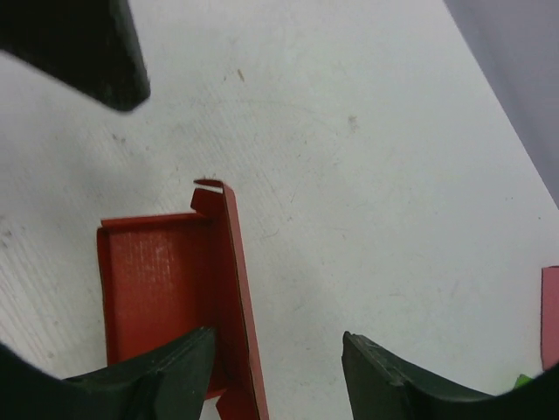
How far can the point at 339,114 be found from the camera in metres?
0.375

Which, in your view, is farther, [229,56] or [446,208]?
[446,208]

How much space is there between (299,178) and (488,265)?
26.0 centimetres

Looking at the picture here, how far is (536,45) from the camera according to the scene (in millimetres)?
447

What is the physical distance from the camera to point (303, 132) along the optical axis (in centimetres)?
35.0

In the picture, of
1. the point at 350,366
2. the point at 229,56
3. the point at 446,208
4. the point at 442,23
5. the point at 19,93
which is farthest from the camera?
the point at 442,23

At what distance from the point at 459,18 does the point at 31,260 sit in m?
0.605

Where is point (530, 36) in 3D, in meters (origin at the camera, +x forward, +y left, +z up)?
(0.449, -0.334, 0.227)

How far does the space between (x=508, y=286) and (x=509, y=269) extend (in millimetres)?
22

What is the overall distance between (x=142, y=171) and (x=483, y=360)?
396 millimetres

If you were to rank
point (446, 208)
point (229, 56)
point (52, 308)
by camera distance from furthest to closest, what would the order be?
point (446, 208)
point (229, 56)
point (52, 308)

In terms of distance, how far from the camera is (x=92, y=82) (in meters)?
0.091

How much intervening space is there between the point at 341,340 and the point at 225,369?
110mm

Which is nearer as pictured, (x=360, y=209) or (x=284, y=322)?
(x=284, y=322)

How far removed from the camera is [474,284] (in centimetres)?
39.0

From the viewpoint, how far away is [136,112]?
0.290 metres

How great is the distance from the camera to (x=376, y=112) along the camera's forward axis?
397 millimetres

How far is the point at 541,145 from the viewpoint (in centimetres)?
49.6

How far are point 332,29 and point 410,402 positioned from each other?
1.367ft

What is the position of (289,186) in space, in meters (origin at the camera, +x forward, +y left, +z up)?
(0.329, -0.011, 0.021)

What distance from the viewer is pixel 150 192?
279 millimetres

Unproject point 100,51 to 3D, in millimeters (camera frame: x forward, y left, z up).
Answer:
(84, 44, 39)

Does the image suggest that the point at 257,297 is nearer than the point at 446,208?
Yes
